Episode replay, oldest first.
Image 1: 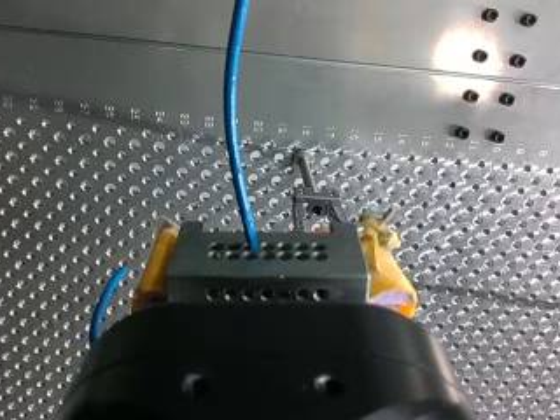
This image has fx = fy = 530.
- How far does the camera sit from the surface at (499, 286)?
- 51.1 cm
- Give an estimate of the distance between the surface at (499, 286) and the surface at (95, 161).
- 39.3 cm
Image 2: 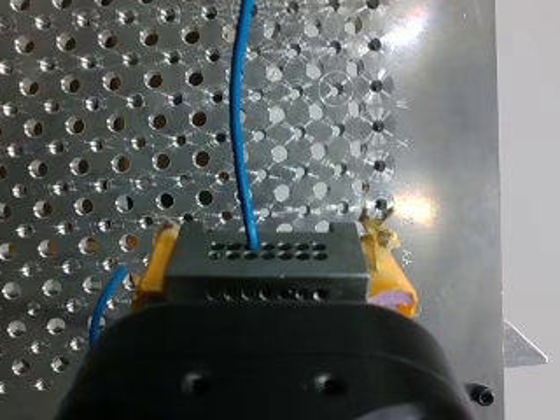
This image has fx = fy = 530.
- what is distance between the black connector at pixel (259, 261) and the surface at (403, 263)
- 19.8 cm
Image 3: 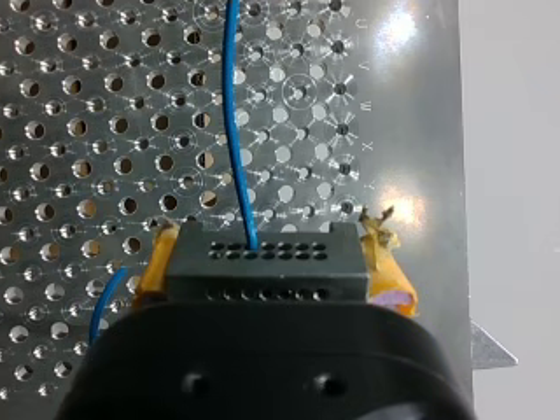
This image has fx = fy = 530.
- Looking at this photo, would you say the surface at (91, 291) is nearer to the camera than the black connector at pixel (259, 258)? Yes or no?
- No
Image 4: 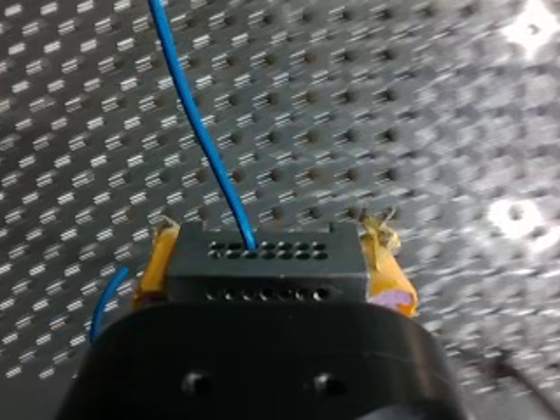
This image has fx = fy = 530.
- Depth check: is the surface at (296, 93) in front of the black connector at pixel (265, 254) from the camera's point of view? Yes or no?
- No
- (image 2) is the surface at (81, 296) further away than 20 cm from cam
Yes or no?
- Yes
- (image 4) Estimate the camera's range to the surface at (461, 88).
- 27.8 cm
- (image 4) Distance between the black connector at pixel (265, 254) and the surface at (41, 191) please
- 23.7 cm
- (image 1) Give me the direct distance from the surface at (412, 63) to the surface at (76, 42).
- 27.3 cm
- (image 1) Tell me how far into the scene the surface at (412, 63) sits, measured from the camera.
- 44.0 cm
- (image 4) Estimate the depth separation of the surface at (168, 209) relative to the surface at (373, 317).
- 21.4 cm
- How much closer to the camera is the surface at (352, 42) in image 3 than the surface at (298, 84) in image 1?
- 16.2 cm
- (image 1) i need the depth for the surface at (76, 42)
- 42.6 cm
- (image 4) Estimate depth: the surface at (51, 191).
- 30.5 cm
